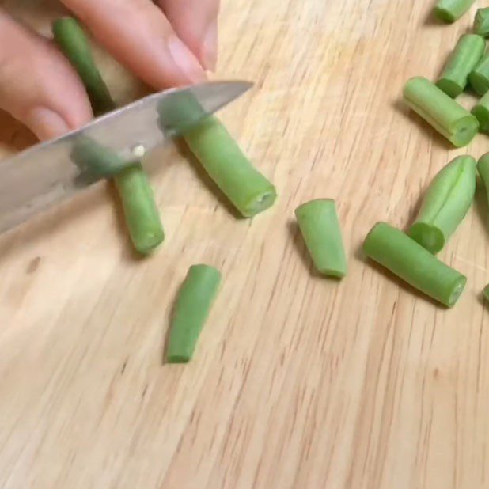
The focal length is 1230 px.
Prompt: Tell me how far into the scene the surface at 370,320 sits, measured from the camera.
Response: Maybe 301 millimeters.

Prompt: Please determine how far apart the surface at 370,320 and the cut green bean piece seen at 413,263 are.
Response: About 17 millimeters apart.

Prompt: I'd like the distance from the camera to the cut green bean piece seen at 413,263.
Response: 300 millimeters or so.

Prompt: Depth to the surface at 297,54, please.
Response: I'd say 358 millimeters.

